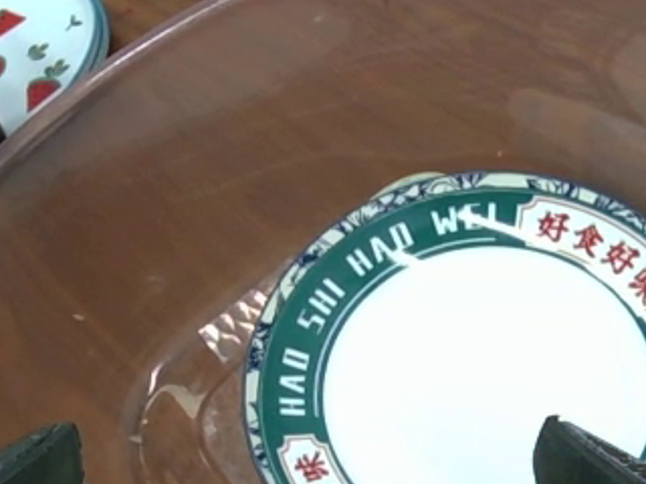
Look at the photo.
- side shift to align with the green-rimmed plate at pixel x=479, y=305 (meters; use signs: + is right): +0.080
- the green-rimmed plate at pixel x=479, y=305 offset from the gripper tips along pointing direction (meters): 0.174
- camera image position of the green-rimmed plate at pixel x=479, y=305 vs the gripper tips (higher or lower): higher
